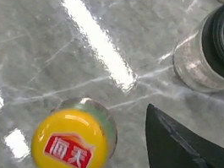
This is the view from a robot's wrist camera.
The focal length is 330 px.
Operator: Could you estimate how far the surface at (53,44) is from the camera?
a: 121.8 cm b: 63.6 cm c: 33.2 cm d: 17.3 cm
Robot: c
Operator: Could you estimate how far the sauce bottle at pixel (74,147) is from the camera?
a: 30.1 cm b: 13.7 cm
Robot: b
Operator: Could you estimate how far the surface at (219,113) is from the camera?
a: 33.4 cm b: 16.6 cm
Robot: a
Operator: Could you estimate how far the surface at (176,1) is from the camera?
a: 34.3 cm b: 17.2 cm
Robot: a
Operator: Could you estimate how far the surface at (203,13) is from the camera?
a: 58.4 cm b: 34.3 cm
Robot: b
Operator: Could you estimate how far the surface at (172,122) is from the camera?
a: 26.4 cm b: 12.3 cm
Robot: b
